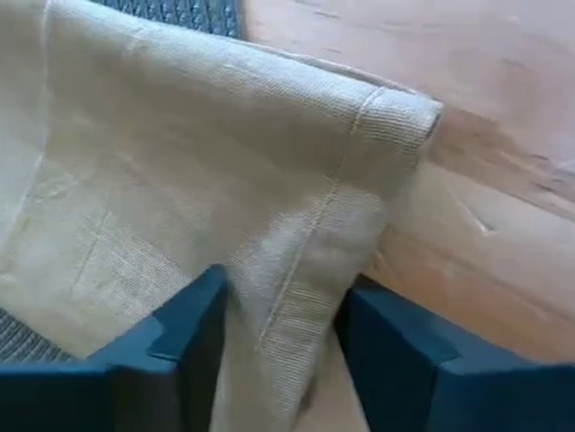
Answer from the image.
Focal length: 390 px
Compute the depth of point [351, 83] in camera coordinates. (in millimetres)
97 millimetres

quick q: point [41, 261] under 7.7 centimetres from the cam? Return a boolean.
false

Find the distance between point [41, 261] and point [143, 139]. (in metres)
0.063 metres

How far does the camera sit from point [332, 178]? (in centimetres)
10.0 centimetres

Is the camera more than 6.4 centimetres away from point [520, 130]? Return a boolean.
true

